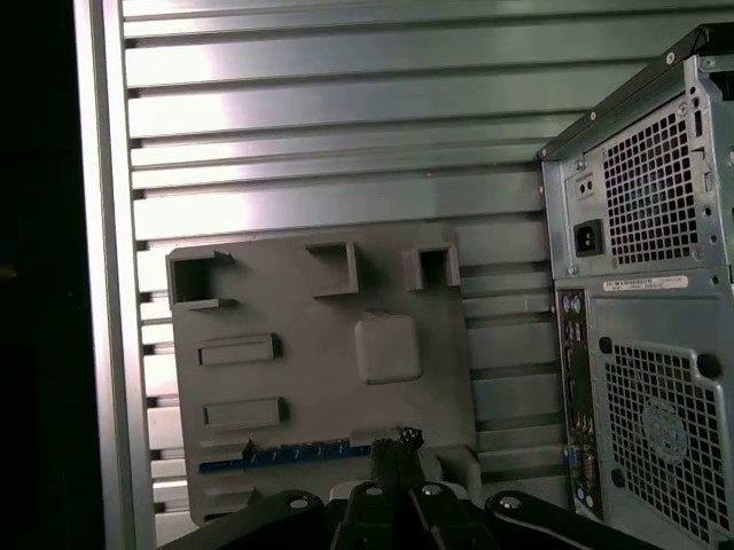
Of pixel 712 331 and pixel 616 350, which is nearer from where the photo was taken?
pixel 712 331

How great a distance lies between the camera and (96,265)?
0.344 metres

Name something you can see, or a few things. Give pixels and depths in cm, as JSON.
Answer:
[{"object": "grey fixture", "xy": [299, 391], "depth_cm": 33.8}]

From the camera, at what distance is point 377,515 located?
0.315 feet

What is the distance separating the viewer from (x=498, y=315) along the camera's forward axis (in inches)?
13.91

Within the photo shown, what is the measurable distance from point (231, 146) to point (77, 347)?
100.6 centimetres

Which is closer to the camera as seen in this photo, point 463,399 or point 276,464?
point 276,464

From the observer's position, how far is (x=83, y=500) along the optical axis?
1.085m

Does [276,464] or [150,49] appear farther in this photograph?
[150,49]

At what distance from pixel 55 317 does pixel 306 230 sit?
1.060 m

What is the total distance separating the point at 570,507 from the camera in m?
0.347

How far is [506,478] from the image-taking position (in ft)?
1.143

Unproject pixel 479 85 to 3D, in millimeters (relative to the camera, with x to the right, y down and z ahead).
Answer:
(91, -156, 359)

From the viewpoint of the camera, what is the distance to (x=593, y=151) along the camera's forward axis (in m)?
0.301

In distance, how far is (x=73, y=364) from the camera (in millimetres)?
1108

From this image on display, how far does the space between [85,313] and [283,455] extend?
1013 mm

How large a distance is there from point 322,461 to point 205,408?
9.4 cm

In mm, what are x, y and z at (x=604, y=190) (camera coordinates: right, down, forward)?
(155, -59, 292)
